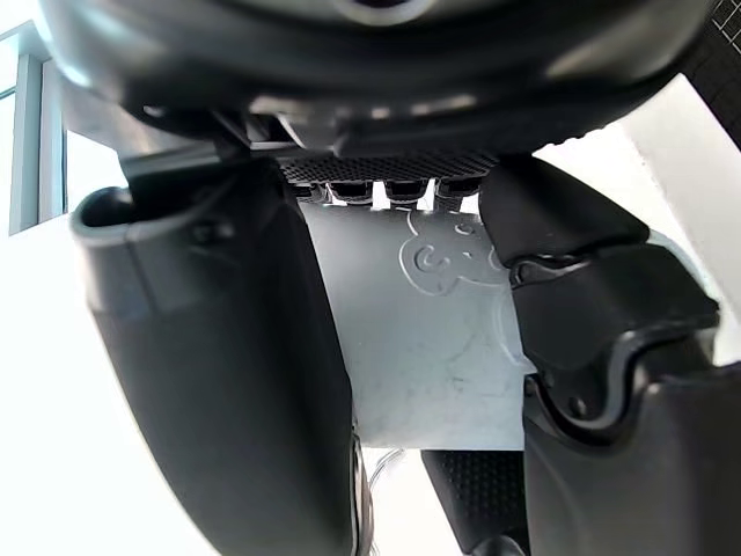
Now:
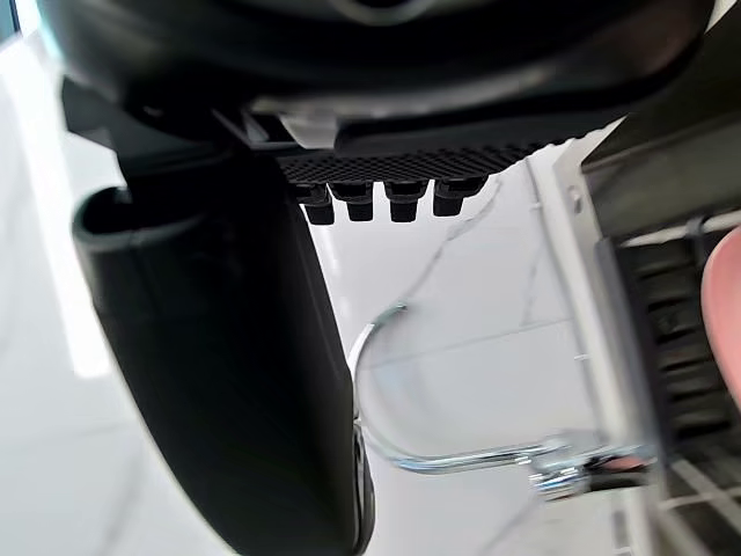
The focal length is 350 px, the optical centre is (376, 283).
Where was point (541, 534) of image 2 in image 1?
out of view
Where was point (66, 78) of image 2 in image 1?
on the gripper
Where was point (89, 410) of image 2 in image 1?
[111, 538]
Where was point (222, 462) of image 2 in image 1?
on the gripper
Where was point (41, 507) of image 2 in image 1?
out of view
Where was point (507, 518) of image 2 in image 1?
out of view
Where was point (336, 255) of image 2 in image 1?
hidden
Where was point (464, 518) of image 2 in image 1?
out of view
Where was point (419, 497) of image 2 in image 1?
out of view
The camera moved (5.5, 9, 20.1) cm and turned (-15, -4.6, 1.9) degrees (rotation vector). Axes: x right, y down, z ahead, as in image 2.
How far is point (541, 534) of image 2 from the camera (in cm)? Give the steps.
Match in image 1: out of view, so can't triangulate
Depth by eye ≈ 47.4 cm
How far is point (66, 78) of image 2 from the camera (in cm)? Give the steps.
Match in image 1: it moves with the camera, so can't triangulate
Depth by eye ≈ 4.5 cm
